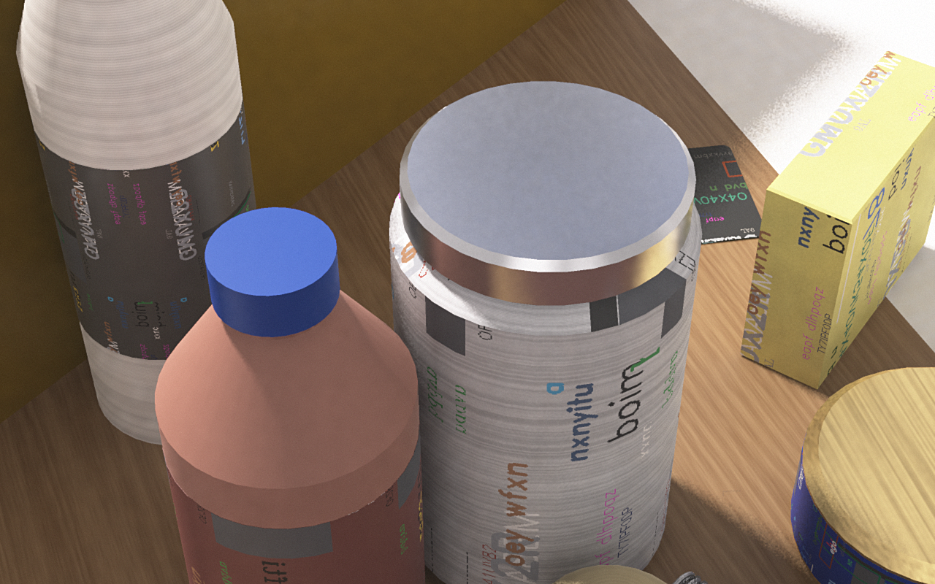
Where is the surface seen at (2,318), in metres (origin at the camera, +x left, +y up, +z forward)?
(0.146, -0.008, 0.515)

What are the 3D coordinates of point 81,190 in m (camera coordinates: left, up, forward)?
(0.108, 0.028, 0.458)

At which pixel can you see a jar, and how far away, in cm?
(545,327), 39.6 cm

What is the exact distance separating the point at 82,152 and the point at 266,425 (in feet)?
0.373

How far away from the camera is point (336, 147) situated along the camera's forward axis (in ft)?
2.038

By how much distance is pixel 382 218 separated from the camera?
60.9 centimetres

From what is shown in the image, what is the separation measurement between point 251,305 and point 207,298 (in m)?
0.129

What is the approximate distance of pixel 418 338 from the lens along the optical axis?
42.0 cm

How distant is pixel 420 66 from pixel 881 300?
20.0cm

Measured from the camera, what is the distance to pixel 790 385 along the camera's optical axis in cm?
54.7

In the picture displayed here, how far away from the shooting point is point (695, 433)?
532mm

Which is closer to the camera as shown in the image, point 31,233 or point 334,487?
point 334,487

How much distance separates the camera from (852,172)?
1.675ft

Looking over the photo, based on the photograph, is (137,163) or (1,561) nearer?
(137,163)

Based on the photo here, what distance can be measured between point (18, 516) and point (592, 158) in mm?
221

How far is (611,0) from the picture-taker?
0.713 m

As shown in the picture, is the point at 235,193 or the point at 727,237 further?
the point at 727,237

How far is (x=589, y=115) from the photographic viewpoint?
16.76 inches
